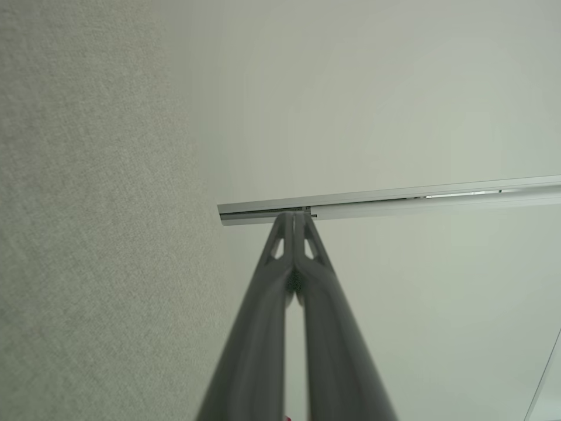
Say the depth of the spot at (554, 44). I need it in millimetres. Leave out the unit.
509
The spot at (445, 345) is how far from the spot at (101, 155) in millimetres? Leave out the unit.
1082
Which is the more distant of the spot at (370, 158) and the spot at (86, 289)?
spot at (370, 158)
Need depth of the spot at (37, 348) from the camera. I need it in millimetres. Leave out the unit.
154
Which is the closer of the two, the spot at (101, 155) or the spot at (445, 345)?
spot at (101, 155)
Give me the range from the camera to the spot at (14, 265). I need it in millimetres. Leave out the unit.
147
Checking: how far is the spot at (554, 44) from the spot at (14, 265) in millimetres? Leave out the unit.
866
